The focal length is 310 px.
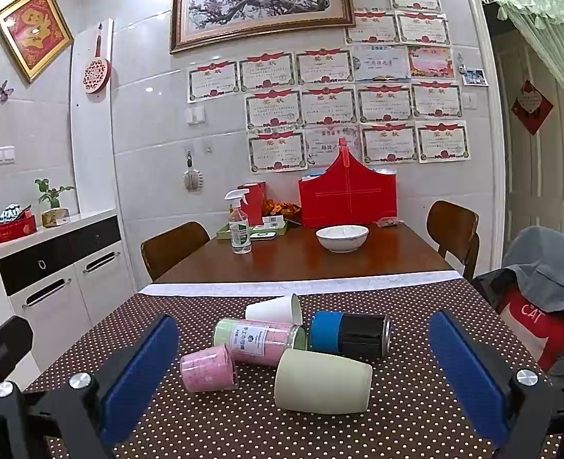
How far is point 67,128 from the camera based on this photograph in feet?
5.246

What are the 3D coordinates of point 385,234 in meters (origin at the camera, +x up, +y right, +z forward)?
(-0.019, 0.382, 1.116)

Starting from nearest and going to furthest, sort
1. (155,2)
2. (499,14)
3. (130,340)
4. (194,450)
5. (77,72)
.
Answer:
(194,450) → (130,340) → (499,14) → (155,2) → (77,72)

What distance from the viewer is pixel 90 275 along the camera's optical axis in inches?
55.18

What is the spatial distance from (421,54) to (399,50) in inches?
4.50

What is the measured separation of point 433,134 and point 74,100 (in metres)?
2.124

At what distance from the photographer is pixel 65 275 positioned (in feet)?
3.995

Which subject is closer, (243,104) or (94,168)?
(243,104)

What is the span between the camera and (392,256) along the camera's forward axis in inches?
34.41

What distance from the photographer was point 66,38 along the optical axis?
138.9cm

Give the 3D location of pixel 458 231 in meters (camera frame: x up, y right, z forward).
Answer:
(-0.009, 0.637, 1.007)

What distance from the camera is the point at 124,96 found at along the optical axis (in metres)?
1.544

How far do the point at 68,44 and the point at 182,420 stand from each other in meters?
2.236

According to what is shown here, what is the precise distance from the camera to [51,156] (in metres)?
1.476

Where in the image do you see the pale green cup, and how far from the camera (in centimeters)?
[324, 381], 32.0 centimeters

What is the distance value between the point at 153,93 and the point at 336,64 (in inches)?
39.07

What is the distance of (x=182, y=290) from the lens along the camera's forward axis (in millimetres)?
782

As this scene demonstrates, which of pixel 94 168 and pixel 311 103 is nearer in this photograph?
pixel 311 103
